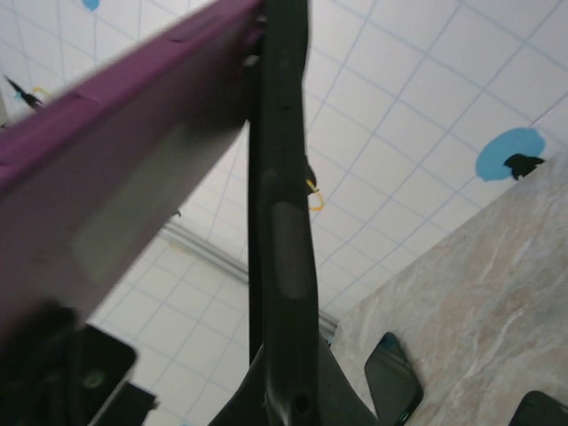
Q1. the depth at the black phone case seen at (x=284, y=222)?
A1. Roughly 67 mm.

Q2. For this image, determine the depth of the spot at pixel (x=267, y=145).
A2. 74 mm, roughly.

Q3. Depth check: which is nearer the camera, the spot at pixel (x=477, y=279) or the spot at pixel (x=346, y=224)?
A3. The spot at pixel (x=477, y=279) is nearer.

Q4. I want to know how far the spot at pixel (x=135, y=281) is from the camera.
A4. Roughly 768 mm.

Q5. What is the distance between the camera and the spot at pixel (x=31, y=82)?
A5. 721 mm or so.

